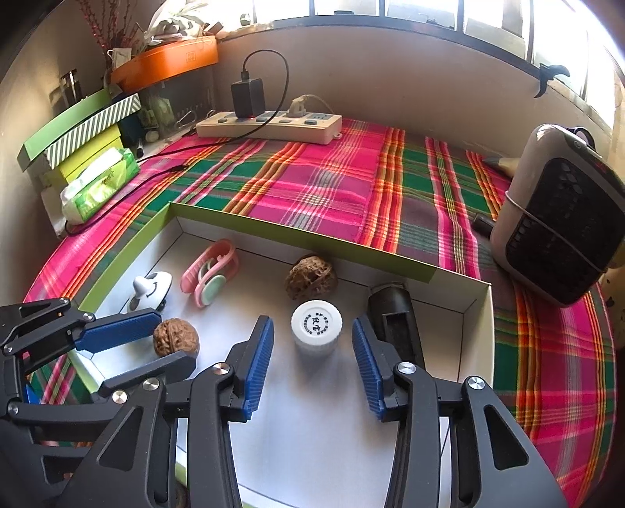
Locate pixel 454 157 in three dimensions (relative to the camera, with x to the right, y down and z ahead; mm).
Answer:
(224, -162, 300)

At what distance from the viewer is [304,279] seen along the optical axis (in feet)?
0.429

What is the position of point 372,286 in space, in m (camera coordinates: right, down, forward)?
(0.039, 0.016, 0.148)

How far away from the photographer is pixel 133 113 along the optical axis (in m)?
0.307

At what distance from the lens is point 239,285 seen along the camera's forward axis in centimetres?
15.8

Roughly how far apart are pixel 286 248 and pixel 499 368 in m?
0.168

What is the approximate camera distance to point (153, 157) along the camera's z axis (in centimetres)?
33.7

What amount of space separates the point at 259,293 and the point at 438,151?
0.336 metres

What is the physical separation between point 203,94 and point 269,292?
0.546m

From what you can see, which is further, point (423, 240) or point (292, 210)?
point (292, 210)

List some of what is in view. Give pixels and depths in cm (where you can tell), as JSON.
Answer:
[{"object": "green-rimmed white box", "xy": [274, 231], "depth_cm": 14.9}, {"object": "small white-capped bottle", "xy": [316, 324], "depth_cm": 12.0}, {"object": "white dome toy", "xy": [150, 291], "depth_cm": 12.9}, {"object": "tissue pack", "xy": [100, 184]}, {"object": "pink clip", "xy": [211, 272], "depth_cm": 14.4}, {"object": "charger", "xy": [248, 98], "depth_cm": 30.6}]

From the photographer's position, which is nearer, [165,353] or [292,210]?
[165,353]

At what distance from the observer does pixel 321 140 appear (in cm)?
29.8

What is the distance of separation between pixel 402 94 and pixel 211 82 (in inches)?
16.98

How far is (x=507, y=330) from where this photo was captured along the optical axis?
0.416 ft

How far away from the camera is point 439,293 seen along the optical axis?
0.431 feet

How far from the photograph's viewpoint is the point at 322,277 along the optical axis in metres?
0.130
